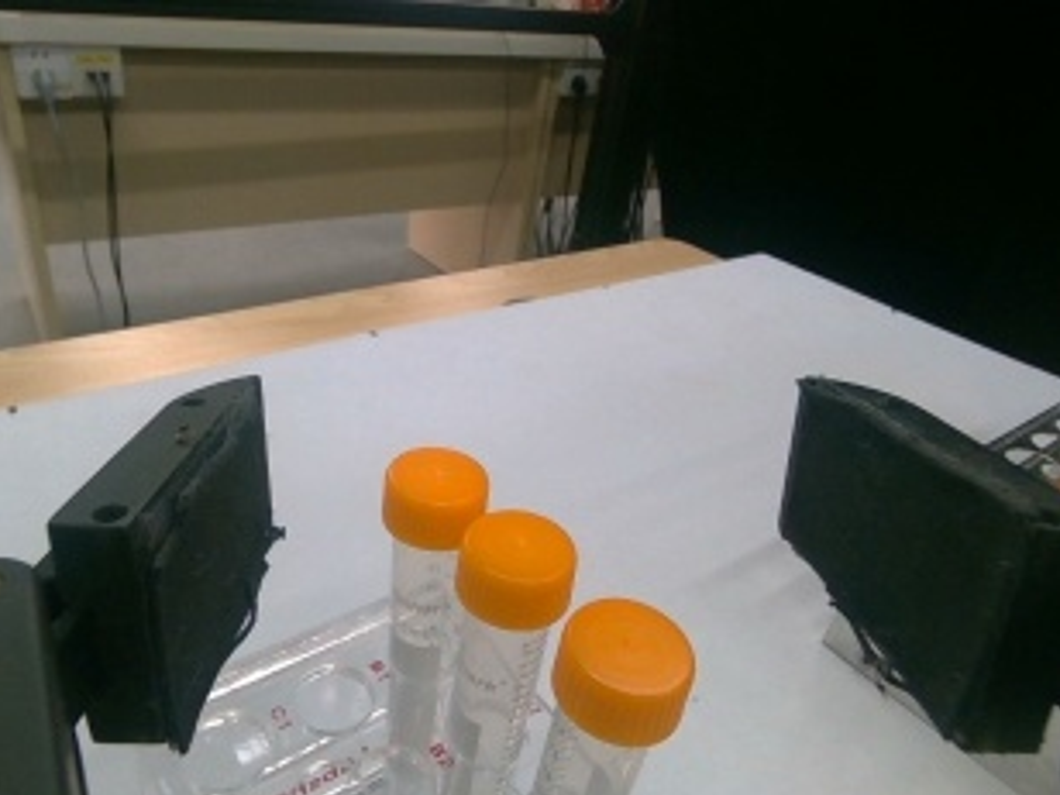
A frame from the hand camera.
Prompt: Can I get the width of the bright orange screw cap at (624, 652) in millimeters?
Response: 20 mm, roughly.

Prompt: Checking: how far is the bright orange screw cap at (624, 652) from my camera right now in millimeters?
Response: It's 112 mm away.

